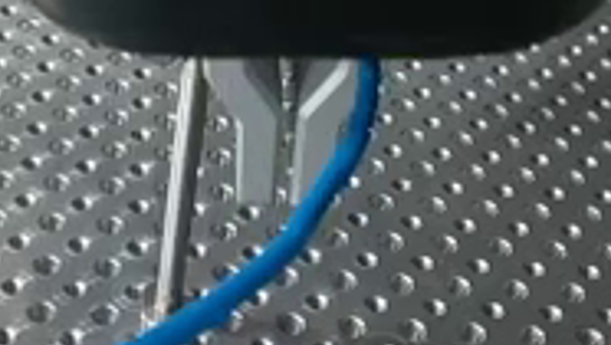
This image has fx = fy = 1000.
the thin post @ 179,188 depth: 27.7 centimetres
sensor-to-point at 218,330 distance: 31.7 centimetres
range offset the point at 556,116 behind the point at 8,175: 8.3 centimetres
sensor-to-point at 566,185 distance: 40.2 centimetres
